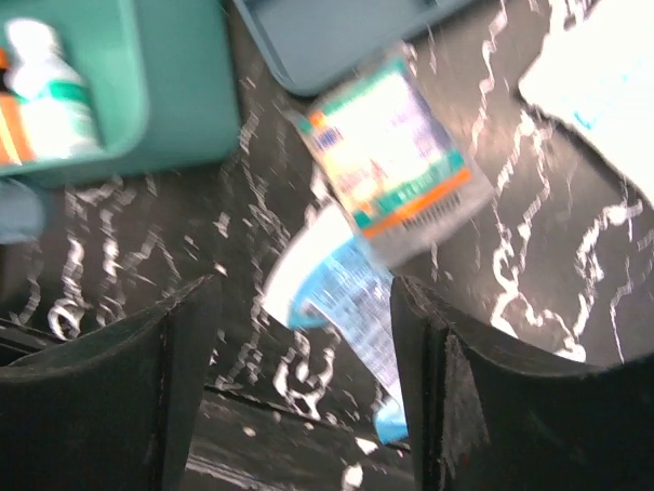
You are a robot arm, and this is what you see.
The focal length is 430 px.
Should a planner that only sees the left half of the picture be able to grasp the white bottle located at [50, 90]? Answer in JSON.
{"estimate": "yes"}
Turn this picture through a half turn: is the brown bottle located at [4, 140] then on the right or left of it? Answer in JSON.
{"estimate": "right"}
